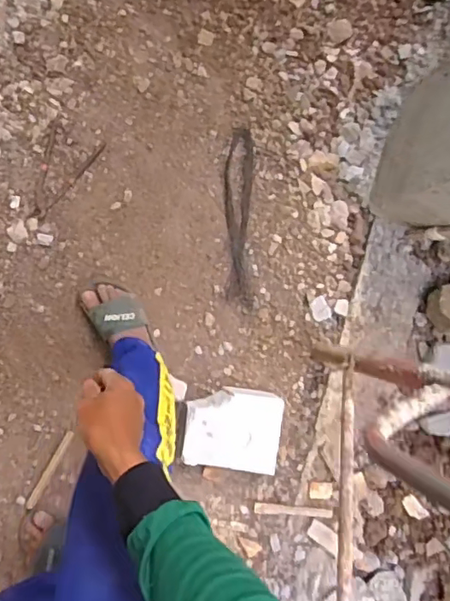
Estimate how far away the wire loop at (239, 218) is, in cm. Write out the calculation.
Edges: (238, 127), (238, 300)
True span ≈ 39.9 cm
Apparent span = 300 - 127 = 173 px
Focal length ≈ 550 px
Distance = focal length * true span / apparent span = 550 * 39.9 / 173 = 126.8 cm
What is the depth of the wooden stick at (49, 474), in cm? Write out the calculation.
Edges: (71, 431), (27, 510)
True span ≈ 19.2 cm
Apparent span = sqrt((71 - 27)^2 + (510 - 431)^2) = 90 px
Distance = focal length * true span / apparent span = 550 * 19.2 / 90 = 117.3 cm
